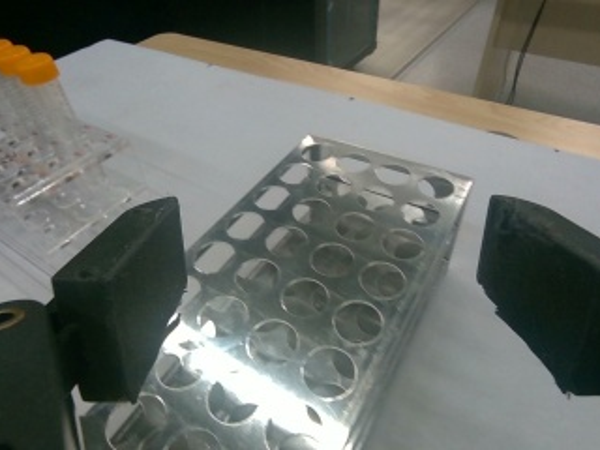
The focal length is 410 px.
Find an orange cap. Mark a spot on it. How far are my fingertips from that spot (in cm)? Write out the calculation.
Where the fingertips would meet: at (335, 248), depth ≈ 11.2 cm
Orange cap: at (36, 70), depth ≈ 23.4 cm
Forward = object depth - fingertip depth = 23.4 - 11.2 = 12.2 cm
Right of the fingertips ≈ -16.3 cm
Down from the fingertips ≈ -9.6 cm
Distance = sqrt(forward^2 + right^2 + down^2) = sqrt(12.2^2 + (-16.3)^2 + (-9.6)^2) = 22.5 cm
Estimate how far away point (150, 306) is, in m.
0.081
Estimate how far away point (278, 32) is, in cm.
146.5
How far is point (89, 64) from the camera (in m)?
0.531
